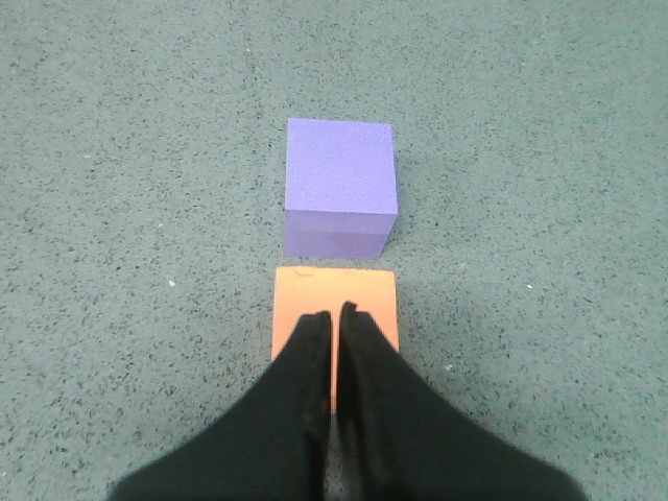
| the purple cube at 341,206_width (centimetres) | 6.0 |
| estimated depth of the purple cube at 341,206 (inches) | 10.7 |
